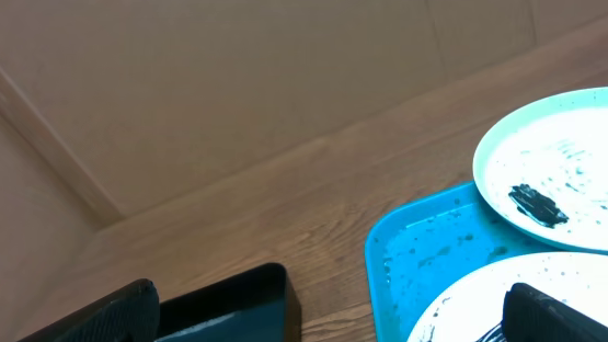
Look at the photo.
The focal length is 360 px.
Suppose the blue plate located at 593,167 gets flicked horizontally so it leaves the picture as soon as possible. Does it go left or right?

Right

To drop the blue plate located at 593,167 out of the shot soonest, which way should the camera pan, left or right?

Left

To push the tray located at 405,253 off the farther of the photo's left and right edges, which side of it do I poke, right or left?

Right

